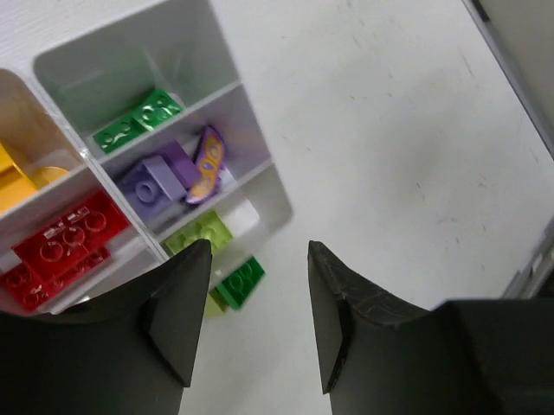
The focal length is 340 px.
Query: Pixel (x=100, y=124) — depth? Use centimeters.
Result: 26.3
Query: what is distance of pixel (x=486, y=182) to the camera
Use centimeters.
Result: 44.1
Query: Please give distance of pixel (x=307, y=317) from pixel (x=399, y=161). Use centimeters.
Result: 20.3
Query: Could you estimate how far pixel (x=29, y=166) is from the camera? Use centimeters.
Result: 20.3
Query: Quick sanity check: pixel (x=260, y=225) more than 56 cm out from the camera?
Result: no
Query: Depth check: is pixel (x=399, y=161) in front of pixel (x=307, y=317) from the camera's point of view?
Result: no
